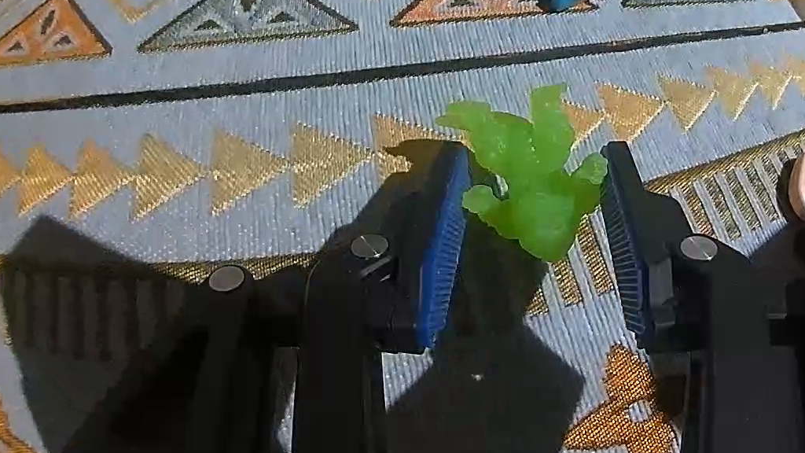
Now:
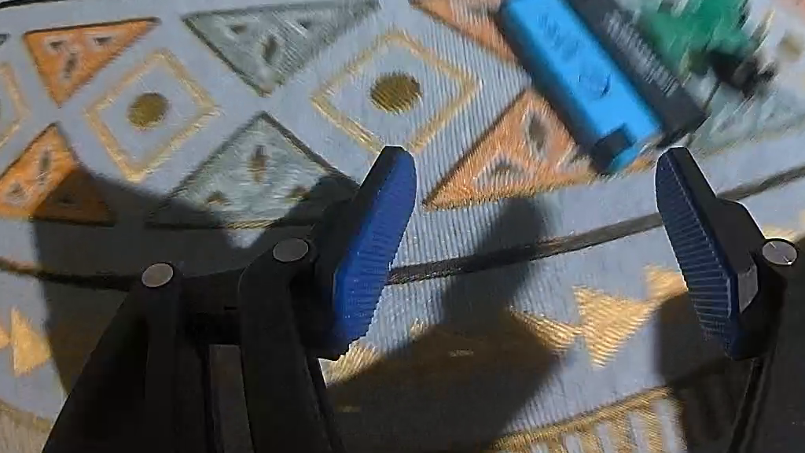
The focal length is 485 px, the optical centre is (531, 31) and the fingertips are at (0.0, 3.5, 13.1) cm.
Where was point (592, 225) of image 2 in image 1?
[542, 46]
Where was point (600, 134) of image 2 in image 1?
out of view
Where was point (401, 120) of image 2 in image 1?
out of view
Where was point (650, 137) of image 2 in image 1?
out of view
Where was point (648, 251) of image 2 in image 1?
[595, 71]
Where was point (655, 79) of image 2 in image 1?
out of view
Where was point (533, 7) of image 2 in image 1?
out of view
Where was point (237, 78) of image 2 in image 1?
out of view
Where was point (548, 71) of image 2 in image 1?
out of view
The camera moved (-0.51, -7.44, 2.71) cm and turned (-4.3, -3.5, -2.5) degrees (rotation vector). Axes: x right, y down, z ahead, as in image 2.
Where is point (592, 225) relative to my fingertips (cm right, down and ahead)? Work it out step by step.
Match in image 1: (542, 46)
Lens distortion: small
With the camera's turn undone = (542, 46) rotated by (4.3, 3.5, 2.5) degrees = (572, 11)
Disparity in y = 11 - 225 = -214 px
Pixels from centre = 11 - 31 = -20 px
Depth = (focal length × move down - pixels from centre × move ahead) / disparity = (485 × (-7.44) - (-20) × 2.71) / (-214) = (-3608.4 - (-54.2)) / (-214) = -3554.2 / (-214) = 16.6 cm
Right of the camera ≈ 2.2 cm
Down from the camera ≈ 7.1 cm
From the fingertips = (right, down, depth) - fingertips = (2.2, 7.1, 16.6) - (0.0, 3.5, 13.1) = (2.2, 3.6, 3.5) cm
Between the fingers? no
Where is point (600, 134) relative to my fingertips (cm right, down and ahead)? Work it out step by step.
Match in image 1: out of view, so can't triangulate
Depth ≈ 16.5 cm
Right of the camera = (x - centre x) × depth / focal length = (600 - 531) × 16.5 / 485 = 2.3 cm
Down from the camera = (y - centre y) × depth / focal length = (134 - 31) × 16.5 / 485 = 3.5 cm
From the fingertips = (right, down, depth) - fingertips = (2.3, 3.5, 16.5) - (0.0, 3.5, 13.1) = (2.3, 0.0, 3.4) cm
Between the fingers? no
